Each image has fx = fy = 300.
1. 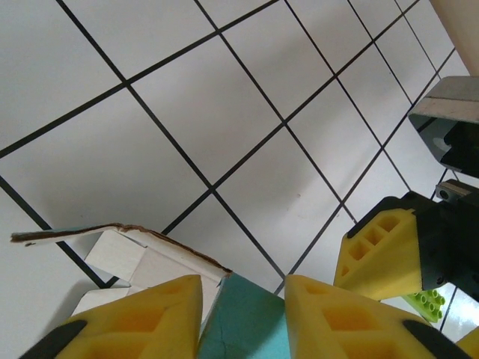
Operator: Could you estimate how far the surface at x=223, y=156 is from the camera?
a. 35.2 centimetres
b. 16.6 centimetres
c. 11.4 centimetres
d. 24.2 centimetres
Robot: d
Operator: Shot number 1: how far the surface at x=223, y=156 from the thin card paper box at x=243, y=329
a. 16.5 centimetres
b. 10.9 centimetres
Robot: a
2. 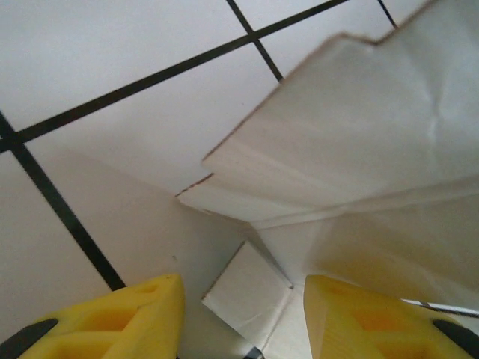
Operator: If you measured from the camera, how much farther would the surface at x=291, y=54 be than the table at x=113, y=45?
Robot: 3.4 centimetres
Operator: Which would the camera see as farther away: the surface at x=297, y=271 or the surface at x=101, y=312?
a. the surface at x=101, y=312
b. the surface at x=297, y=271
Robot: b
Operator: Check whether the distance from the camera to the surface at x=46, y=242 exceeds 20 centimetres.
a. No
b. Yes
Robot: a
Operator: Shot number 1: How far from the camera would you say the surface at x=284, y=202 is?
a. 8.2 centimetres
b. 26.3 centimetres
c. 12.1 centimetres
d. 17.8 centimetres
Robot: b
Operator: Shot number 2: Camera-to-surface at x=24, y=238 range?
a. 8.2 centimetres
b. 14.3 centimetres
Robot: a
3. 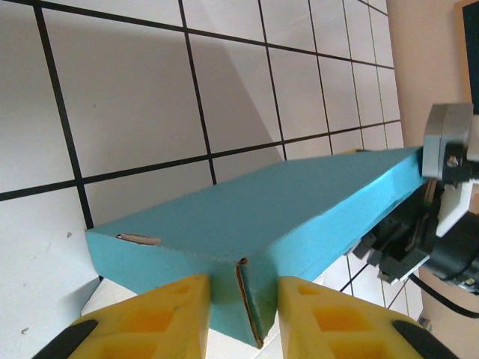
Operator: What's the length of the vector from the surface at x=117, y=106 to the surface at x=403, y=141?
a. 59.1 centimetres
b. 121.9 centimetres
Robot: a
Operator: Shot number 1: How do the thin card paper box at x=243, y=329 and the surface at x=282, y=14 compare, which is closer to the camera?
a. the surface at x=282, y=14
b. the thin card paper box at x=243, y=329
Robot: b
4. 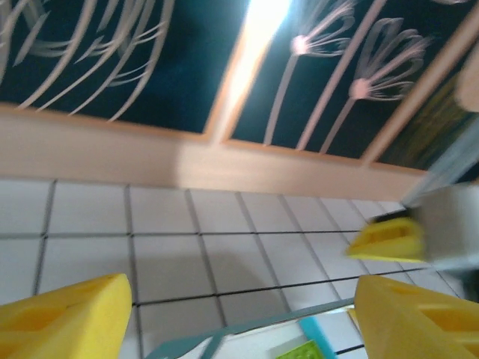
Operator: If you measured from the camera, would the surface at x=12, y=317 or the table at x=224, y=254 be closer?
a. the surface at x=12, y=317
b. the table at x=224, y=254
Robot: a
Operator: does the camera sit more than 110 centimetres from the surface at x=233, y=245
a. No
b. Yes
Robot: a
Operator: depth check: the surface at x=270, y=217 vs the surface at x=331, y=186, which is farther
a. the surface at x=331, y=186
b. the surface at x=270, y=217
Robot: a
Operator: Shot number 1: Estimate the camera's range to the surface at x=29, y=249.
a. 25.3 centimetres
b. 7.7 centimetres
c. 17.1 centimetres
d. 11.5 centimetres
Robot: c
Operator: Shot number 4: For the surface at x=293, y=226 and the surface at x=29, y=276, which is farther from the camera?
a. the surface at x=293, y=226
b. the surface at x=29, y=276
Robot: a
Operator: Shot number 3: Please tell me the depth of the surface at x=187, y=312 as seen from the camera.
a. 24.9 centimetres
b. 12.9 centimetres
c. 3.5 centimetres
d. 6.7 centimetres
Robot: d
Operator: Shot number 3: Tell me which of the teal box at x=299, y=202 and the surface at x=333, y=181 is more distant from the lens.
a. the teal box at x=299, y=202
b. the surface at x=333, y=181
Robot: b
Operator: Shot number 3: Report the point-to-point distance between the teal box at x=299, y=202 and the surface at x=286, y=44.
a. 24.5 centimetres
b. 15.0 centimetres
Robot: a
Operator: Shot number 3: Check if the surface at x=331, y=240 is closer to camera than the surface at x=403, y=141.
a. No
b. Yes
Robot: b
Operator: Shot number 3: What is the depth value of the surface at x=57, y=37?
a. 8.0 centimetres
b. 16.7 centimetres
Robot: b
